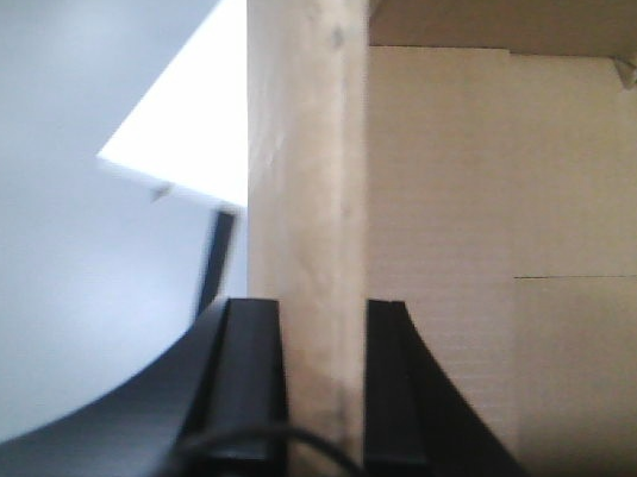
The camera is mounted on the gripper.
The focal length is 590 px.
* **Euclidean distance the table at column 193, row 129 to the spot at column 136, row 470:** 0.683 m
* **farther from lens, the spot at column 317, row 115 or the table at column 193, row 129:** the table at column 193, row 129
* **the spot at column 561, row 45 distance from viewpoint:** 0.339 m
* **depth of the spot at column 104, row 476:** 0.059 m
* **lens-to-spot at column 50, row 447 distance:** 0.064 m
* **Euclidean the spot at column 561, row 45–the spot at column 50, row 447:** 0.350 m
* **depth to the spot at column 482, row 212:** 0.327 m
* **the spot at column 136, row 470 distance to camera:** 0.061 m
